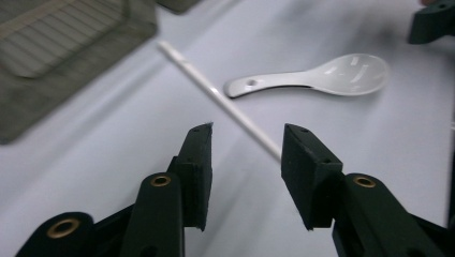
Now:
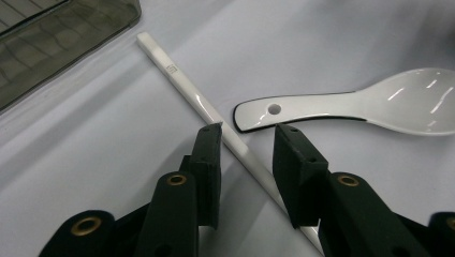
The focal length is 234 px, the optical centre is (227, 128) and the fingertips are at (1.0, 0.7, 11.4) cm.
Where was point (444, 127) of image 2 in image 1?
[364, 89]
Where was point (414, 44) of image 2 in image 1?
[353, 40]
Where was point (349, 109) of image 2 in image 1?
[300, 80]
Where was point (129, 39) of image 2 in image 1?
[151, 45]
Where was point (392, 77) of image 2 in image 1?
[331, 61]
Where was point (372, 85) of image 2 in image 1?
[317, 65]
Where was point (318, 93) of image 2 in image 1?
[283, 74]
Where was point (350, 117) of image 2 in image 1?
[301, 85]
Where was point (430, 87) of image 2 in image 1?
[353, 65]
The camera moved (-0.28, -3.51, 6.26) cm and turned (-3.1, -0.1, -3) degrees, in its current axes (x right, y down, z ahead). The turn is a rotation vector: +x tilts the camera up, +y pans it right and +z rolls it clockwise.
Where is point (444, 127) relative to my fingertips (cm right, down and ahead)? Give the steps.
Same point in image 1: (364, 89)
Lens distortion: small
With the camera's turn undone = (364, 89) rotated by (3.1, 0.1, 3) degrees = (368, 83)
Disparity in x = 368 - 444 = -76 px
Pixels from centre = 368 - 227 = 141 px
Depth = (focal length · move right - pixels from centre · move ahead) / disparity = (234 · (-0.28) - 141 · 6.26) / (-76) = (-65.52 - 882.66) / (-76) = -948.18 / (-76) = 12.5 cm
Right of the camera = (x - centre x) · depth / focal length = (444 - 227) · 12.5 / 234 = 11.6 cm
Down from the camera = (y - centre y) · depth / focal length = (127 - 128) · 12.5 / 234 = -0.1 cm
Offset = (right, down, depth) - fingertips = (11.6, -0.1, 12.5) - (1.0, 0.7, 11.4) = (10.6, -0.8, 1.1) cm
Between the fingers? no
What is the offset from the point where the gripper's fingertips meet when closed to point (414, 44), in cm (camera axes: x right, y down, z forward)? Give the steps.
Same point in image 1: (353, 40)
Lens distortion: small
With the camera's turn undone = (353, 40) rotated by (3.1, 0.1, 3) degrees = (361, 32)
Disparity in x = 361 - 414 = -53 px
Pixels from centre = 361 - 227 = 134 px
Depth = (focal length · move right - pixels from centre · move ahead) / disparity = (234 · (-0.28) - 134 · 6.26) / (-53) = (-65.52 - 838.84) / (-53) = -904.36 / (-53) = 17.1 cm
Right of the camera ≈ 13.9 cm
Down from the camera ≈ -6.3 cm
Offset = (right, down, depth) - fingertips = (13.9, -6.3, 17.1) - (1.0, 0.7, 11.4) = (12.9, -7.0, 5.7) cm
Between the fingers? no
